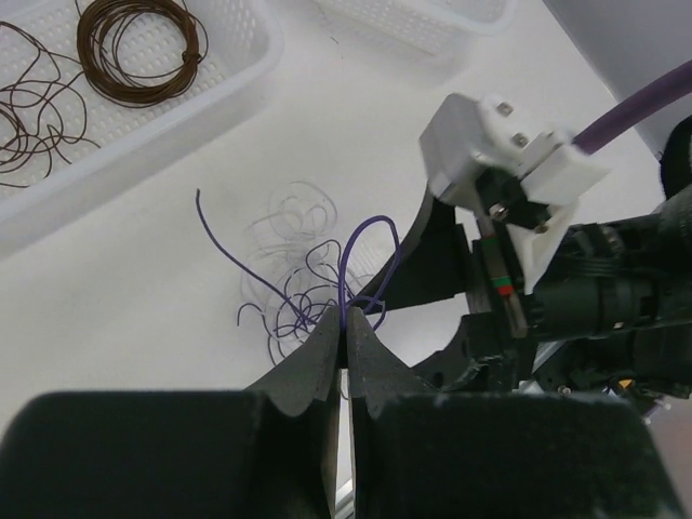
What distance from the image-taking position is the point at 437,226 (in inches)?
9.41

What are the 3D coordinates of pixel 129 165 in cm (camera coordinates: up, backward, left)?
(10.6, -44.6, 23.2)

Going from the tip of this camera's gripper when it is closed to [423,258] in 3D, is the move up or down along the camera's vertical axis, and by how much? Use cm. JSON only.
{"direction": "up", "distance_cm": 2.2}

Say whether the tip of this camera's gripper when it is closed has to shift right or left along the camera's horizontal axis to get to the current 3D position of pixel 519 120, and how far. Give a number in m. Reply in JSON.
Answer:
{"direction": "right", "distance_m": 0.067}

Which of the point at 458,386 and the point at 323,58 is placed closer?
the point at 458,386

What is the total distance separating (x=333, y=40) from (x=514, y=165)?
0.436m

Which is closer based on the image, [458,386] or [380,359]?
[380,359]

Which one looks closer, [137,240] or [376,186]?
[137,240]

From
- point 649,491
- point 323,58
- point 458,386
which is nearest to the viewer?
point 649,491

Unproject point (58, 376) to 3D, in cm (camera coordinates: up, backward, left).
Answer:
(-10.8, -40.9, 28.2)

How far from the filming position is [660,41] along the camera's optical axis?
556 millimetres

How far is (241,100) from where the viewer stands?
47.8cm

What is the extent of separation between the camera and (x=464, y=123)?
6.26 inches

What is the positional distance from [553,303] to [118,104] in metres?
0.460

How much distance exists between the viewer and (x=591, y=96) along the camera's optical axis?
1.883 feet

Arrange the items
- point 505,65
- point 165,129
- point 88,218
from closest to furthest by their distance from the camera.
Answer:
1. point 165,129
2. point 88,218
3. point 505,65

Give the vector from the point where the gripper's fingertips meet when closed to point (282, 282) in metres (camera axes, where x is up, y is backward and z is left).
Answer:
(-0.001, -0.312, 0.070)

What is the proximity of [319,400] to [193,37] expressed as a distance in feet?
1.634

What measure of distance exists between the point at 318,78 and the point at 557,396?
524 mm

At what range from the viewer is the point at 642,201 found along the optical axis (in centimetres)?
57.2

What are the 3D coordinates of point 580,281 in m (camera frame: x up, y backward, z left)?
(-0.007, -0.201, -0.110)

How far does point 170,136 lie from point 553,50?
1.667 ft

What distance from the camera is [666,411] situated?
0.532m

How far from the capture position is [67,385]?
1.349 ft

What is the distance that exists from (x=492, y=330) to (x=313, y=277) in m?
0.303

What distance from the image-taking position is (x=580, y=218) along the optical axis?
549 mm

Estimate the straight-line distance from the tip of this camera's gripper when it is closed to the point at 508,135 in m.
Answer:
0.088
